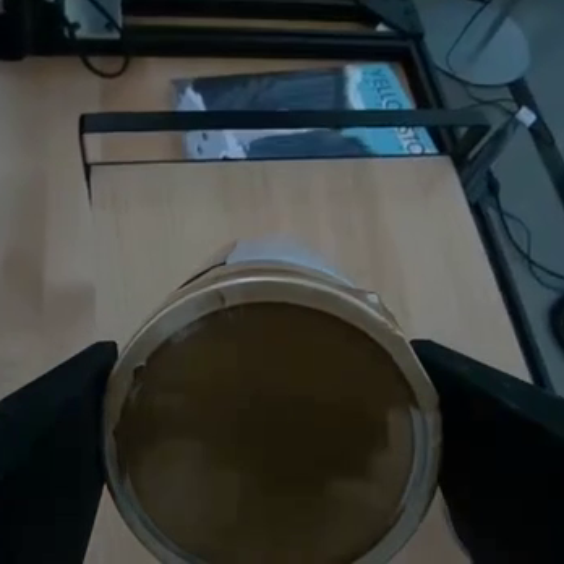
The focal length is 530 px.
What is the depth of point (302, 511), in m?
0.091
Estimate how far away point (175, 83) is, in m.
0.488
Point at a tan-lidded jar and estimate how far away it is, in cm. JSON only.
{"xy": [273, 420], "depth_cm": 8.9}
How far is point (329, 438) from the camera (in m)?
0.089
